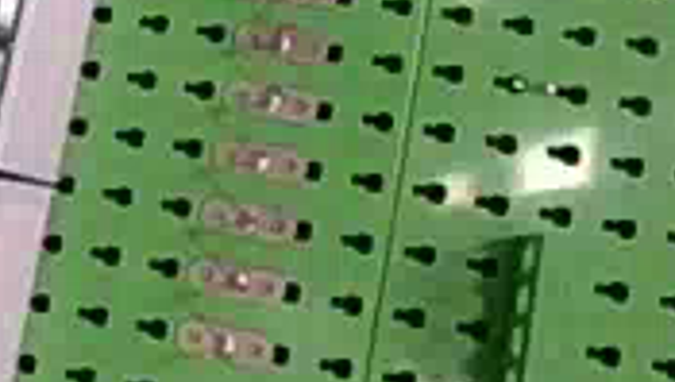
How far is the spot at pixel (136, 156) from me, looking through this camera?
685 mm

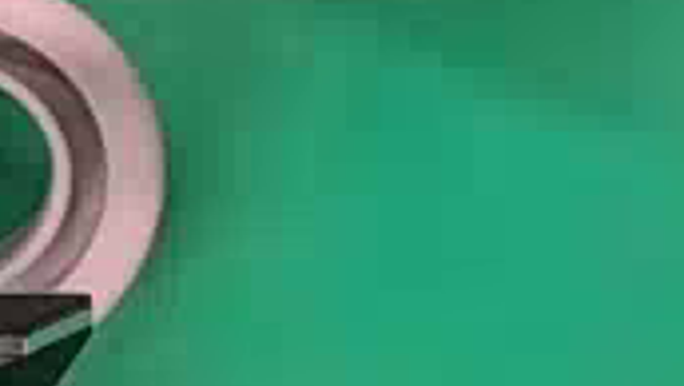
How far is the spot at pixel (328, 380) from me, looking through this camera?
299 mm

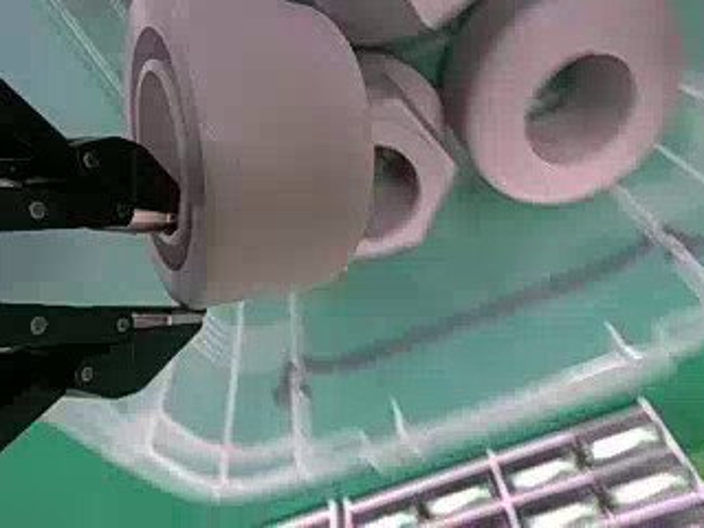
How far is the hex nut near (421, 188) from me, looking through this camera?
214 mm

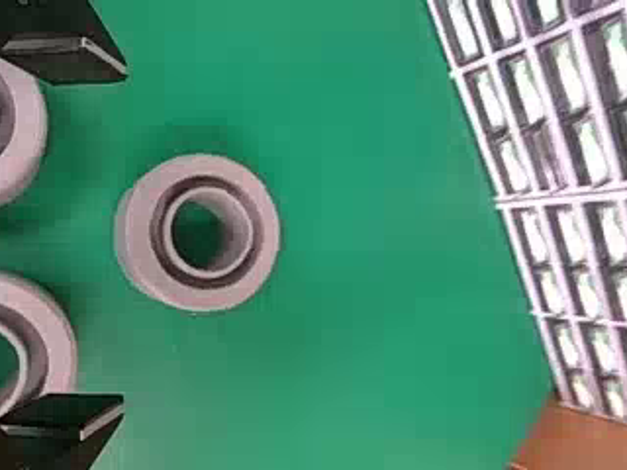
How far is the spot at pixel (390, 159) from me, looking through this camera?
423 mm

